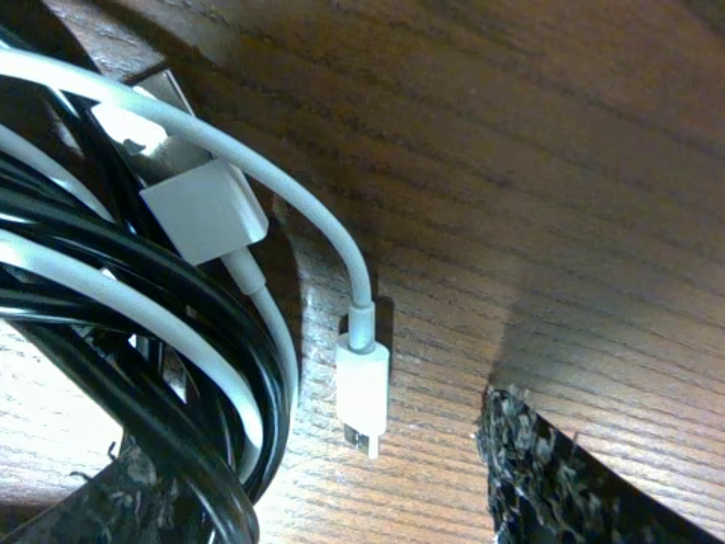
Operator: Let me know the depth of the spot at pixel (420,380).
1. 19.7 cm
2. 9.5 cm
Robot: 2
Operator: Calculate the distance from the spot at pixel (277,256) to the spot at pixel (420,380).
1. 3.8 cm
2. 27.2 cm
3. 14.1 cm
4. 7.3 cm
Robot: 1
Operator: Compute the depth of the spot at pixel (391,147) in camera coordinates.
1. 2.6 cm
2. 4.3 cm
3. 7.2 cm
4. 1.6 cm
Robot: 3
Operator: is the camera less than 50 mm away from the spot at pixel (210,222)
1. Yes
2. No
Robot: 2
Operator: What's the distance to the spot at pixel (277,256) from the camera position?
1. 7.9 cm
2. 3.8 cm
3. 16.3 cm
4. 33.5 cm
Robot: 1
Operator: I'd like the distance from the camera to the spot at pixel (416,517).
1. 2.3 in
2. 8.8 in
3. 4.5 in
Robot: 3
